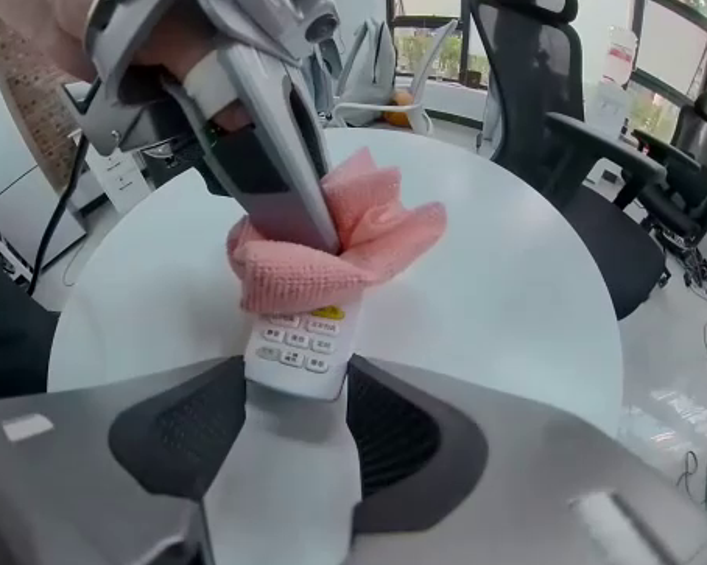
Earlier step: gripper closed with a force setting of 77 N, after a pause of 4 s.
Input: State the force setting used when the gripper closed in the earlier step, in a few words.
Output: 77 N
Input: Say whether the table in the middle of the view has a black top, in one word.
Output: No
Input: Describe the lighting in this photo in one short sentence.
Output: The room is brightly lit, with daylight showing through the windows.
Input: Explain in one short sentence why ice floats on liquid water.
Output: Ice floats because it is less dense than liquid water.
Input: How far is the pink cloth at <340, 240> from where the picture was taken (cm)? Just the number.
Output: 12.7
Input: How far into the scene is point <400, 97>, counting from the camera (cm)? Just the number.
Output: 78.8
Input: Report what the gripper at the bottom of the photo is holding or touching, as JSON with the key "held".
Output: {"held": "white remote control"}
